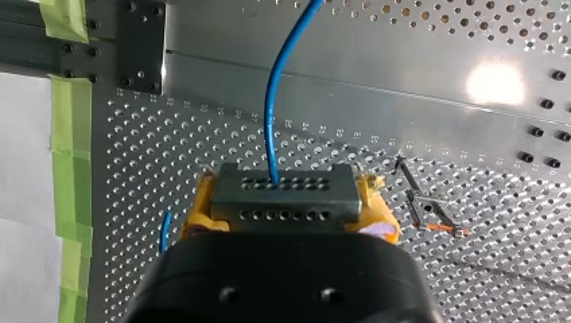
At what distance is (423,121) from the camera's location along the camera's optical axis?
44.7 centimetres

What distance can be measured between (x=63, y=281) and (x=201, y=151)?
290 millimetres

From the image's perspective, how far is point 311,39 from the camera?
431mm

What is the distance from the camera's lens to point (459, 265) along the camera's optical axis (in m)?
0.499

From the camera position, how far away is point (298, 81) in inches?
17.58

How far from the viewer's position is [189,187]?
503mm

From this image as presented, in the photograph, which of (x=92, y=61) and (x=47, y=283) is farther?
(x=47, y=283)

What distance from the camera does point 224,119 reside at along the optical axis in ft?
1.541

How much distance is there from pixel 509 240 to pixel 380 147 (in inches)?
7.60

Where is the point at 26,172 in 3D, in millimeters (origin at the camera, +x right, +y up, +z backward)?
(-332, -9, -522)

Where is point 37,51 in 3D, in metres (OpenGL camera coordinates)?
(-0.288, 0.133, -0.471)

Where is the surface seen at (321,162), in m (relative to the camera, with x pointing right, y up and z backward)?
(0.044, 0.005, -0.475)

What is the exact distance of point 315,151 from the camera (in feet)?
1.546

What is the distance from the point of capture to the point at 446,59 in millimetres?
424

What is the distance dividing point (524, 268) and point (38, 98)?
2.038ft

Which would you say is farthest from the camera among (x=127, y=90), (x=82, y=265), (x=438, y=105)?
(x=82, y=265)

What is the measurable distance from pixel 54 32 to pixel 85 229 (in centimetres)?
24.9

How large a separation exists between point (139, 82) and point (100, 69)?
0.049m

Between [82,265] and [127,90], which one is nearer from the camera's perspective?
[127,90]

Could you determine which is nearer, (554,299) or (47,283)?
(554,299)

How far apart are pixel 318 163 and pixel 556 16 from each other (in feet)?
0.928

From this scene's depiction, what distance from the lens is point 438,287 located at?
511 mm

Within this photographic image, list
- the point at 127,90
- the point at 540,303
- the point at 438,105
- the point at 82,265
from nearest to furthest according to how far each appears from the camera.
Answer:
the point at 438,105 → the point at 127,90 → the point at 540,303 → the point at 82,265
